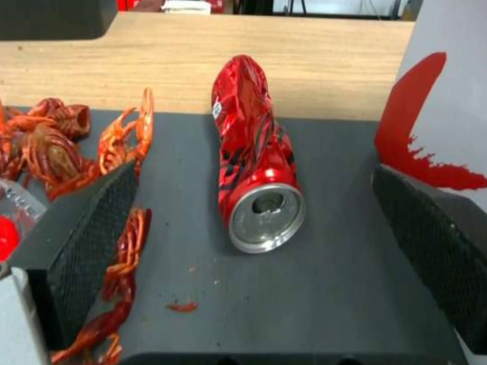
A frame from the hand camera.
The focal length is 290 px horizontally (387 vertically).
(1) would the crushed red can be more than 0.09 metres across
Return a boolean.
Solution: false
